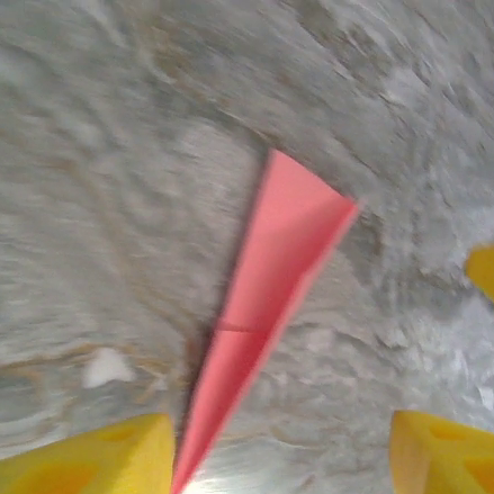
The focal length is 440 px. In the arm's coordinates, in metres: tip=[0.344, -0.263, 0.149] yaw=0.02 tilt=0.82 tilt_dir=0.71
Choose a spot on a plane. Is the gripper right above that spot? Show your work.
Plane: at (268, 283)
Spot straight below the gripper: (91, 359)
Error right in the image ≈ 0.098 m
Error up in the image ≈ 0.034 m
Image right, in the arm's axes = (cos(yaw), sin(yaw)) = (cos(0.02), sin(0.02)) = (1.000, 0.020)
Image up, in the arm's axes = (-sin(yaw), cos(yaw)) = (-0.020, 1.000)
Move = error right × image right + error up × image up = 0.098 × (1.000, 0.020) + 0.034 × (-0.020, 1.000) = (0.097, 0.036) m
Goal = tip + move = (0.344, -0.263) + (0.097, 0.036) = (0.441, -0.227) m
Distance to move = √(0.097² + 0.036²) = 0.103 m
Lined up (within 0.02 m)? 0.103 ≥ 0.02, so no
